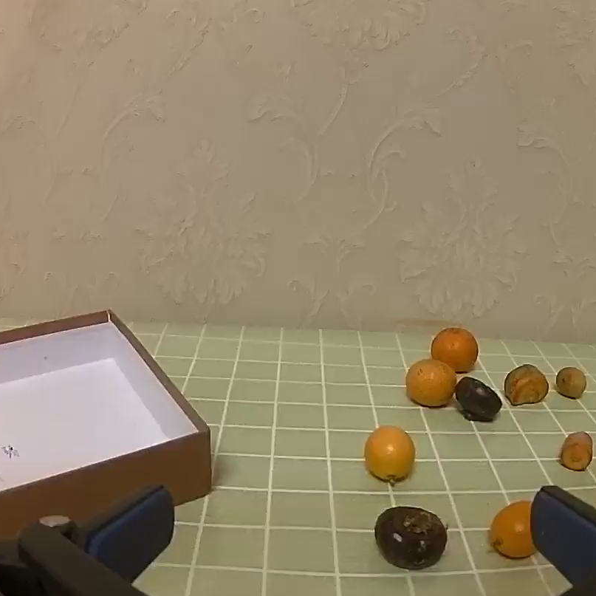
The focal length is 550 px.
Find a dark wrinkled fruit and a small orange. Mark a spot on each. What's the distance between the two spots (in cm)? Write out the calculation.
Dark wrinkled fruit: at (411, 536), depth ≈ 27.4 cm
Small orange: at (509, 533), depth ≈ 28.5 cm
Gap across the image ≈ 5.6 cm
Depth gap = 28.5 - 27.4 = 1.1 cm
Distance = sqrt(gap across the image^2 + depth gap^2) = sqrt(5.6^2 + 1.1^2) = 5.7 cm
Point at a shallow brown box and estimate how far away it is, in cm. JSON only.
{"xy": [5, 430], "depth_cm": 34.0}
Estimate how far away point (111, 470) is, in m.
0.265
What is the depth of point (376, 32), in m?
0.455
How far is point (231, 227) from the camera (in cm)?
52.5
